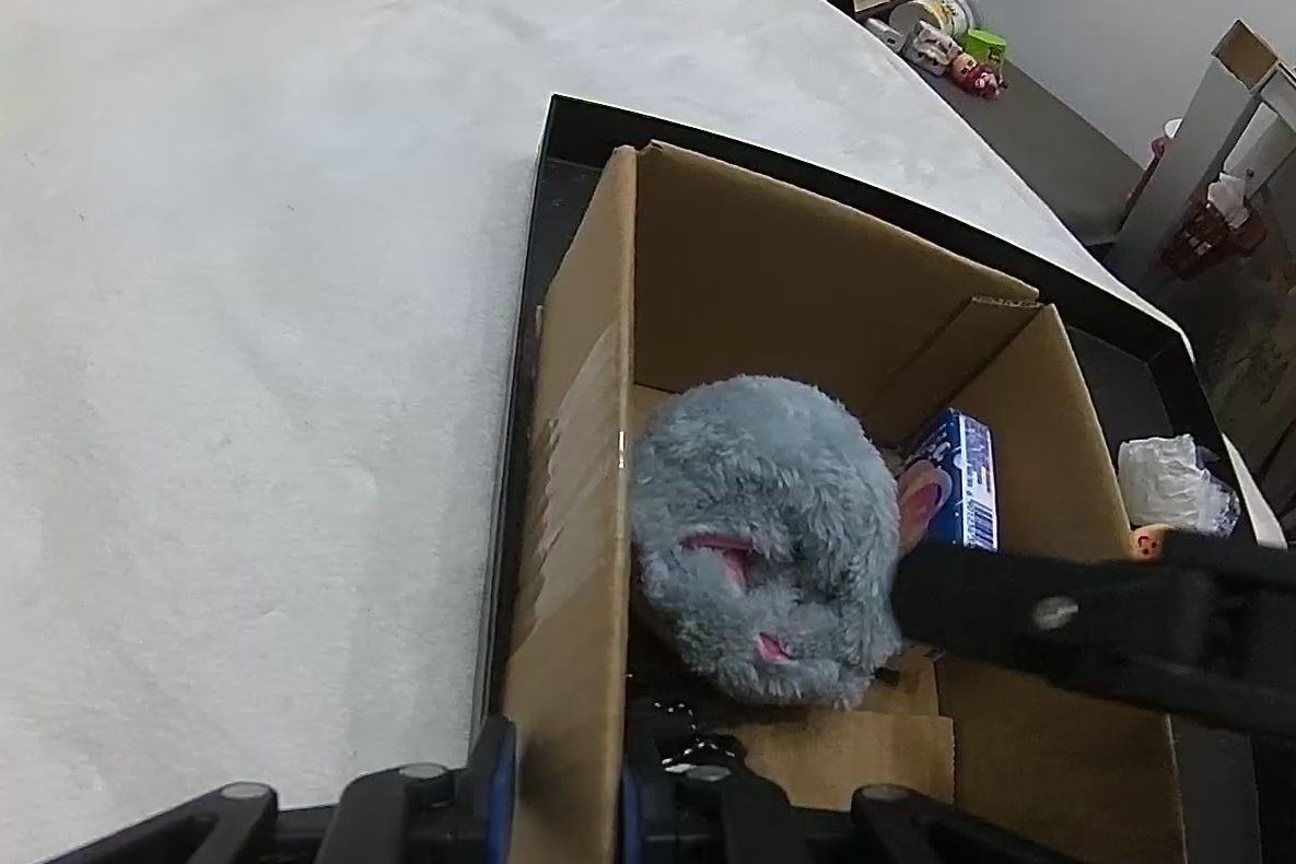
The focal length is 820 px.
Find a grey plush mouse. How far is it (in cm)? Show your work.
Pixel: (762, 546)
Opposite edges: (766, 375), (766, 703)
Apparent span = 703 - 375 = 328 px
Actual span ≈ 8.0 cm
Distance = focal length × actual span / apparent span = 820 × 8.0 / 328 = 20.0 cm
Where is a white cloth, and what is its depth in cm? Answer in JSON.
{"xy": [141, 360], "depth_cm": 25.1}
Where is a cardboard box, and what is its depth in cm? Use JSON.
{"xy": [1046, 731], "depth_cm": 19.4}
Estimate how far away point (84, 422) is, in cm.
23.4
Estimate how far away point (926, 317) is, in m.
0.24
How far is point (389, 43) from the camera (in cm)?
38.6
